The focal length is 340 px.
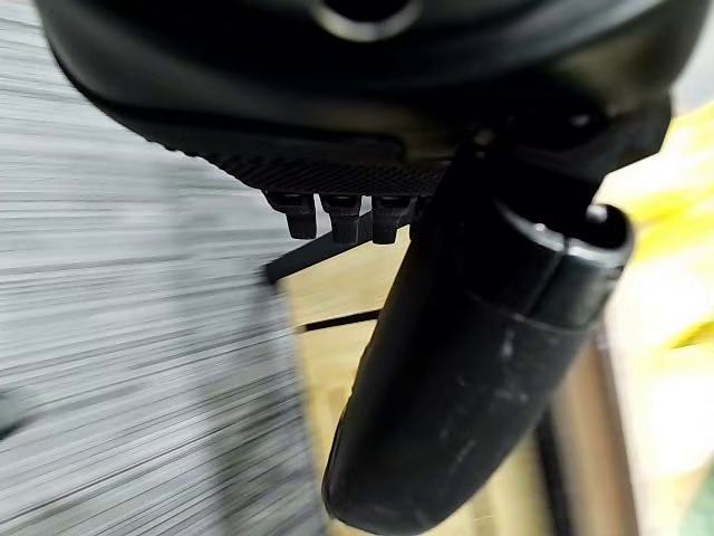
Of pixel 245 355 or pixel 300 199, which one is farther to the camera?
pixel 245 355

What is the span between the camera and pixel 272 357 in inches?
29.31

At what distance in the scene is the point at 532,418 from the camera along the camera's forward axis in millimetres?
64

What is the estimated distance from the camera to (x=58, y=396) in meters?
0.507

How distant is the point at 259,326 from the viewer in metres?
0.738

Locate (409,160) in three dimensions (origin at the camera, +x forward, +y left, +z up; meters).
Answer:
(0.063, -0.007, 0.023)

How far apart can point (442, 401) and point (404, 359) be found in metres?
0.010

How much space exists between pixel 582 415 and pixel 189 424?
62.8 centimetres

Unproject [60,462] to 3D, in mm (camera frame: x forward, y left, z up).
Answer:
(495, 468, -270)

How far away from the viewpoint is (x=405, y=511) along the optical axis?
7.6cm

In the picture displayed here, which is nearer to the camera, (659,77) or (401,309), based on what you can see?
(659,77)

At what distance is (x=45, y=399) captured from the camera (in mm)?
496

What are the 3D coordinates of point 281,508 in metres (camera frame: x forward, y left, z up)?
(0.693, 0.190, -0.466)

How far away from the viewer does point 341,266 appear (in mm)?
534

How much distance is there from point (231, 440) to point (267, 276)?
343mm

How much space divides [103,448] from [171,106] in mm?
689

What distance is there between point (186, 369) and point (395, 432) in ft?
2.226

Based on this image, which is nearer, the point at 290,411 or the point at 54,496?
the point at 54,496

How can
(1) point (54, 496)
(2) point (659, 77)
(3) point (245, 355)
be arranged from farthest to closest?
(3) point (245, 355) → (1) point (54, 496) → (2) point (659, 77)

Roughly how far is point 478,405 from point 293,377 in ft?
2.492

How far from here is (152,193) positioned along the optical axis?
64.7 centimetres

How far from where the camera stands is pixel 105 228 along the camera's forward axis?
587 millimetres

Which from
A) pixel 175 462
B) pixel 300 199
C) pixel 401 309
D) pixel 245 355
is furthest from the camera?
pixel 245 355
